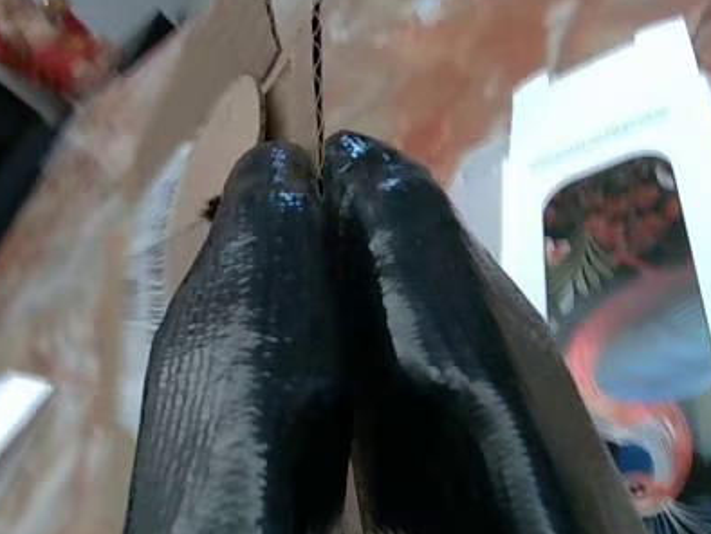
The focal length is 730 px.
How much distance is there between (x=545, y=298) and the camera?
180 millimetres

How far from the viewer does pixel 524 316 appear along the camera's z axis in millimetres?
71

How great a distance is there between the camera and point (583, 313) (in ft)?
0.558

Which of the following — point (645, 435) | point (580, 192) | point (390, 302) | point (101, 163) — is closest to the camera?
point (390, 302)

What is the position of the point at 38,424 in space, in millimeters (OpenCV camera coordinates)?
(-188, 94, 422)

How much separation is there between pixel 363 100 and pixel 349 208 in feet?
1.057

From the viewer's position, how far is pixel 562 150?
207 millimetres

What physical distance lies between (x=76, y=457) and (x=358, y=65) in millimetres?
265

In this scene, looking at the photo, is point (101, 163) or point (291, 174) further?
point (101, 163)

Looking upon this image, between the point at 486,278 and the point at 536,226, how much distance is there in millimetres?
131

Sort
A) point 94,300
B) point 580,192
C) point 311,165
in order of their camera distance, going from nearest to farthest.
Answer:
point 311,165 < point 580,192 < point 94,300

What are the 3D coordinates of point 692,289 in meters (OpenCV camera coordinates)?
(0.067, 0.004, 0.157)

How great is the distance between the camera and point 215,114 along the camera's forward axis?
15.8 centimetres

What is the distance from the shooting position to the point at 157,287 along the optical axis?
0.136 m

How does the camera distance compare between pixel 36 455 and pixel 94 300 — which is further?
pixel 94 300

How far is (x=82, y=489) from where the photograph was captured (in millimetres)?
348

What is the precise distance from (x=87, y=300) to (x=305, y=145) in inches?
16.51

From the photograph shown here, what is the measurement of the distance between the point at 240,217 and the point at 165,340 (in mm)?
15

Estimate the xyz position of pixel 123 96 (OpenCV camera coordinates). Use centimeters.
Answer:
(-26.8, -19.7, 81.3)

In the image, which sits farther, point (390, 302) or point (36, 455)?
point (36, 455)

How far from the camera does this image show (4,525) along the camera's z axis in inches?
14.95

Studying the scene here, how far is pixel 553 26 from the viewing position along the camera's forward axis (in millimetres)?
312

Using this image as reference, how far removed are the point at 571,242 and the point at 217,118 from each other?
0.296 feet
